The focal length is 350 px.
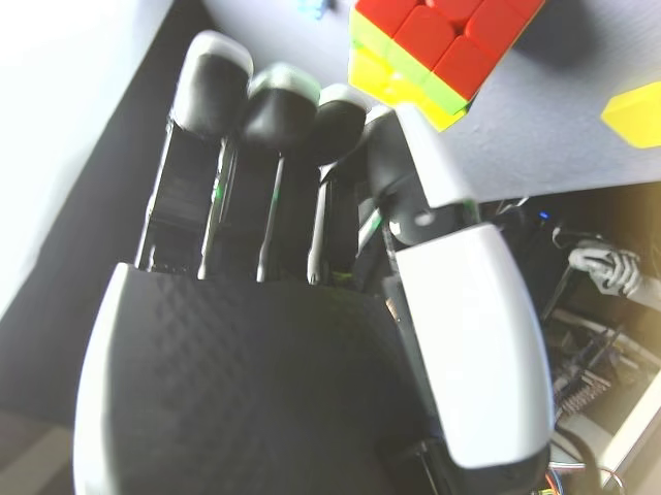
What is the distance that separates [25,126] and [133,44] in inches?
7.14

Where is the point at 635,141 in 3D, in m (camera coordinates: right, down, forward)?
(0.264, -0.117, 0.297)

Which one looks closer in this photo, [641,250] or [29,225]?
[29,225]

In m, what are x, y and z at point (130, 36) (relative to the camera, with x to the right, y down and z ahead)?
(-0.286, -0.321, 0.452)

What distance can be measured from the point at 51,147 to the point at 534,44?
1.865 ft

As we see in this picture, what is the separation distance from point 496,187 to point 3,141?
725mm

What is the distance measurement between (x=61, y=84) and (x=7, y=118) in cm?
7.6

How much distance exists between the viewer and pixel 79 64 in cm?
41.3

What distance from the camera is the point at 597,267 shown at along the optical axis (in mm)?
1221

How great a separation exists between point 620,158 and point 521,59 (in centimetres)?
16.5

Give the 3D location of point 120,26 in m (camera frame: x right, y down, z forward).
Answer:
(-0.287, -0.321, 0.431)

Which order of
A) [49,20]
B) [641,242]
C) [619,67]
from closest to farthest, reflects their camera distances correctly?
[619,67], [49,20], [641,242]

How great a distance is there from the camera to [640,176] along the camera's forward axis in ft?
1.220

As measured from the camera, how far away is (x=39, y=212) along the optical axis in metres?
0.477

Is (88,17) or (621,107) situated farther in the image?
(88,17)

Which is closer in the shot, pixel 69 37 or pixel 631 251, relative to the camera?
pixel 69 37

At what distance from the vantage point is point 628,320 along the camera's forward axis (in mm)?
1990

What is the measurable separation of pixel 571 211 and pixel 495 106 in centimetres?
107.3

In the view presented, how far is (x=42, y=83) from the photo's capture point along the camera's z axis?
0.387 m

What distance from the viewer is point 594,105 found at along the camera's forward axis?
0.310 m

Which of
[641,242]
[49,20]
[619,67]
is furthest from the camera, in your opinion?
[641,242]

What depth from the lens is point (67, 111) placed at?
432 mm

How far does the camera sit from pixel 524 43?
0.943 ft
